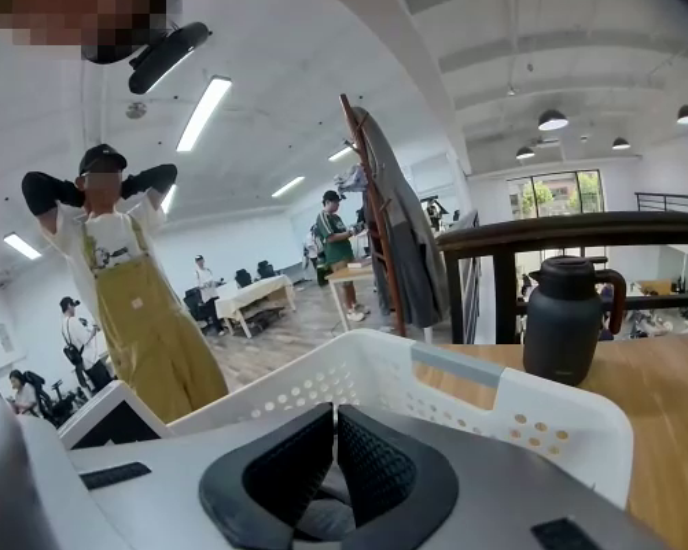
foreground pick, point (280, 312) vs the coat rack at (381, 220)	the coat rack at (381, 220)
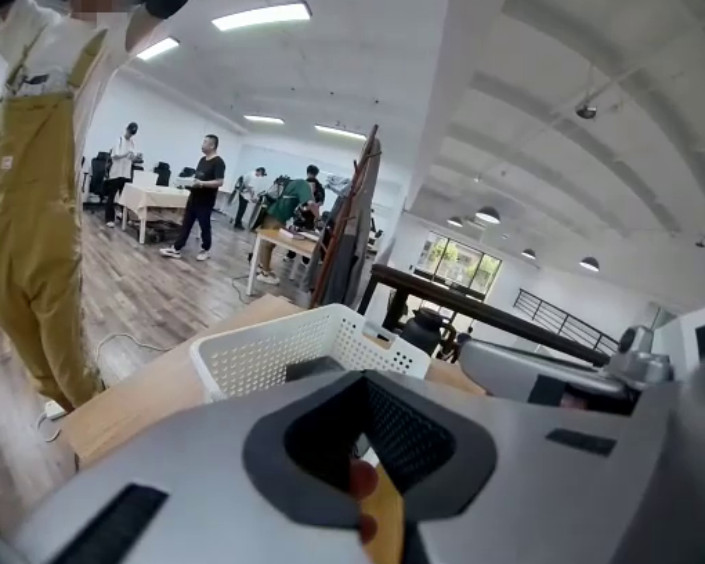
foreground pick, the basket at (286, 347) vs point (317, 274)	the basket at (286, 347)
